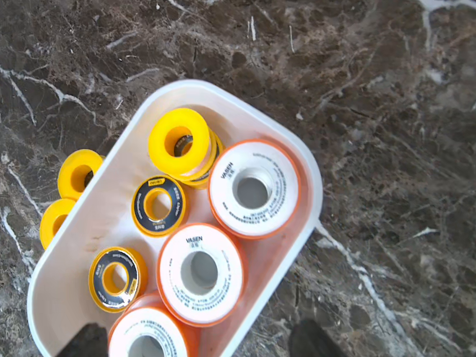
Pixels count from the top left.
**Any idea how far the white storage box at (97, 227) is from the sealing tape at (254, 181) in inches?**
Close to 6.2 inches.

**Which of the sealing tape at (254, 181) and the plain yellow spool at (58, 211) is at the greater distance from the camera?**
The farther one is the plain yellow spool.

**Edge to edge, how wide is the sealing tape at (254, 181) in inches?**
roughly 2.7 inches

